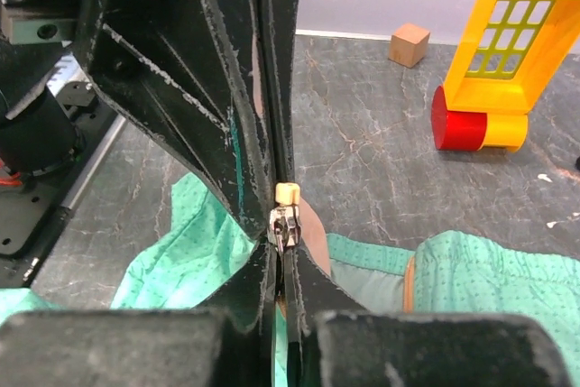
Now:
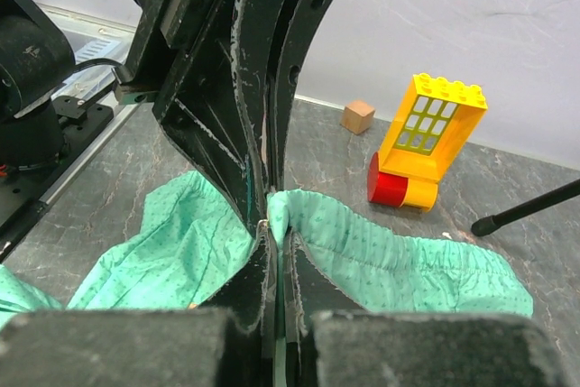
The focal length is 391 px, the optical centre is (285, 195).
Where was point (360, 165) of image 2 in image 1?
[420, 105]
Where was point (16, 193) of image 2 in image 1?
[35, 202]
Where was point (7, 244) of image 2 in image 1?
[35, 261]
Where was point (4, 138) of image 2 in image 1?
[7, 144]
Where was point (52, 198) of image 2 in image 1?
[75, 201]
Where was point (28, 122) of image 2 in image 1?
[27, 121]
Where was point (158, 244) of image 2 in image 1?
[192, 242]
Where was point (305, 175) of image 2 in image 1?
[354, 128]
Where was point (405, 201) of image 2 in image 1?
[485, 143]
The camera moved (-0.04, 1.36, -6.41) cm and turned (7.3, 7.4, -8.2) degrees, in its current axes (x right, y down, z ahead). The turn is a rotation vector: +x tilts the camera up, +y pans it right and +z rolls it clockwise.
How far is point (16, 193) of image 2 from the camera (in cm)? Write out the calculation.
Same point in image 1: (35, 202)
Lens distortion: small
With the camera's turn undone = (35, 202) rotated by (-7.3, -7.4, 8.2) degrees = (-46, 212)
Parallax in x = -46 - 16 = -62 px
Pixels from centre = -46 - 285 = -331 px
Depth = (focal length × move right - pixels from centre × move ahead) / parallax = (391 × (-0.04) - (-331) × (-6.41)) / (-62) = (-15.64 - 2121.71) / (-62) = -2137.35 / (-62) = 34.5 cm
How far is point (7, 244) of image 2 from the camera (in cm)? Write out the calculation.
Same point in image 1: (35, 261)
Lens distortion: small
With the camera's turn undone = (35, 261) rotated by (-7.3, -7.4, 8.2) degrees = (-63, 278)
Parallax in x = -63 - 7 = -70 px
Pixels from centre = -63 - 285 = -348 px
Depth = (focal length × move right - pixels from centre × move ahead) / parallax = (391 × (-0.04) - (-348) × (-6.41)) / (-70) = (-15.64 - 2230.68) / (-70) = -2246.32 / (-70) = 32.1 cm
